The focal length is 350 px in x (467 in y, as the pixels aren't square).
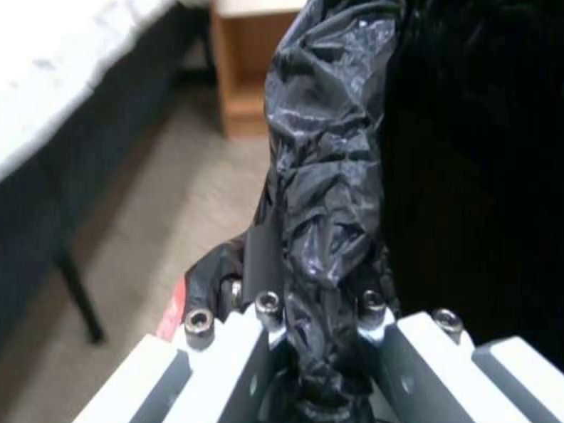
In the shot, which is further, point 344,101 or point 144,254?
point 144,254

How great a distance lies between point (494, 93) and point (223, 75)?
893mm

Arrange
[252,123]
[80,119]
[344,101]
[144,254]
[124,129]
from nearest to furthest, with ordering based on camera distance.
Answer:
[344,101] → [80,119] → [124,129] → [144,254] → [252,123]

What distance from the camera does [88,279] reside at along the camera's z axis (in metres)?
0.696

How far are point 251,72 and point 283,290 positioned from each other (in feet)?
3.844

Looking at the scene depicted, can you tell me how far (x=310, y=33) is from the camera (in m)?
0.118

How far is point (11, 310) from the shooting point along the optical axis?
1.255 feet

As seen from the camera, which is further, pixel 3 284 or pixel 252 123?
pixel 252 123

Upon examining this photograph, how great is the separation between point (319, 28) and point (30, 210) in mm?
436

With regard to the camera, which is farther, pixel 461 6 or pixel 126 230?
pixel 126 230

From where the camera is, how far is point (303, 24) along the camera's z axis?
121 mm

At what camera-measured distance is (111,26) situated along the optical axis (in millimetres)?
495

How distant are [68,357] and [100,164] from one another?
25.9 cm

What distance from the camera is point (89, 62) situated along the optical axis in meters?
0.449

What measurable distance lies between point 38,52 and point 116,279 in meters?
0.414

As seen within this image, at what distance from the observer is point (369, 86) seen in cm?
11.3

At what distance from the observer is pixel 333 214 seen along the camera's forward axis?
100mm

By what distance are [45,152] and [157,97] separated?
13.69 inches

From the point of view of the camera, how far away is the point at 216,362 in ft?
0.255

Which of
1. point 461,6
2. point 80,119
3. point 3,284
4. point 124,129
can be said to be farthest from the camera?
point 124,129

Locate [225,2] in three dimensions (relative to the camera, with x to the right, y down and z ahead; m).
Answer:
(-0.143, -0.395, 0.878)

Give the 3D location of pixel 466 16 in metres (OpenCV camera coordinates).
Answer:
(0.078, -0.062, 0.152)

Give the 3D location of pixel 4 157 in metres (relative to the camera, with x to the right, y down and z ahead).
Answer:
(-0.275, -0.040, 0.331)
